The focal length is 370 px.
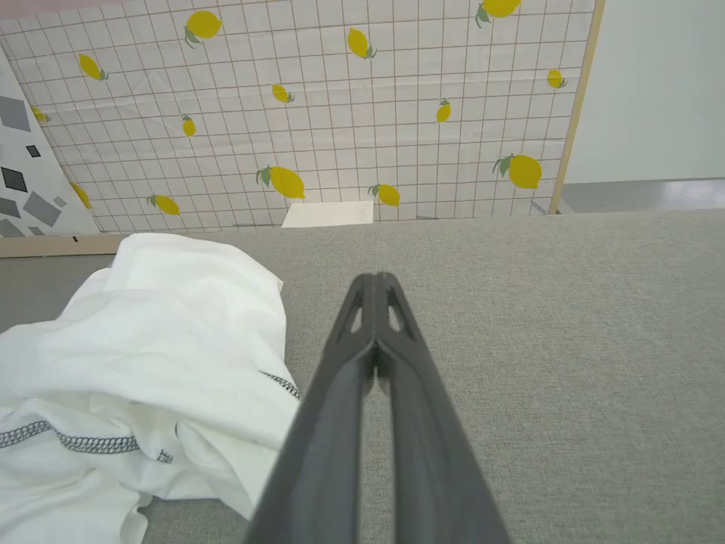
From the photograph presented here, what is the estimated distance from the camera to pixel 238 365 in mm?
204

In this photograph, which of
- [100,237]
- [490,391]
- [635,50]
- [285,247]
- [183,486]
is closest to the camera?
[183,486]

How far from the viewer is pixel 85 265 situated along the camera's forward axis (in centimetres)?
102.2

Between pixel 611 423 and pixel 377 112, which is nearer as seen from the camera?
pixel 611 423

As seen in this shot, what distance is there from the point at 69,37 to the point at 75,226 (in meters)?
0.487

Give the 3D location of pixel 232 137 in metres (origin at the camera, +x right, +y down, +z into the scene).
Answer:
(-0.293, -0.303, 0.825)

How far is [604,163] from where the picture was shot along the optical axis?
39.96 inches

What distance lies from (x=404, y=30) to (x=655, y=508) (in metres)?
0.769

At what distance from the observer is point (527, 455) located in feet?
0.679

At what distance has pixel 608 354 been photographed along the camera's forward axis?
255mm

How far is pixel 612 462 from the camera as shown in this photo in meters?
0.200

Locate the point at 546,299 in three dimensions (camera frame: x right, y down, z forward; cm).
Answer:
(14.9, 2.2, 30.1)

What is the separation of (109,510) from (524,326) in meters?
0.288

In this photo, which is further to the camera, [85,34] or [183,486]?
[85,34]

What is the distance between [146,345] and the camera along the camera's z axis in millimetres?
197

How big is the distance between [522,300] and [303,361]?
0.594 feet

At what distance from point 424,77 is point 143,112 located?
0.611 meters

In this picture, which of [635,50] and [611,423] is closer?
[611,423]

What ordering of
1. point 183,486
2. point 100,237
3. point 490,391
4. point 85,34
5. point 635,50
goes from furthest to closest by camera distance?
point 100,237, point 635,50, point 85,34, point 490,391, point 183,486

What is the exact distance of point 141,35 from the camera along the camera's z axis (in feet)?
2.299

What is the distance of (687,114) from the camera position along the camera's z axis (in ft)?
3.033

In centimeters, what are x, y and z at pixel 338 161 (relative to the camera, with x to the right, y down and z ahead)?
(-5.5, -25.6, 85.0)

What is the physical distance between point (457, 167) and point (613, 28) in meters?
0.482
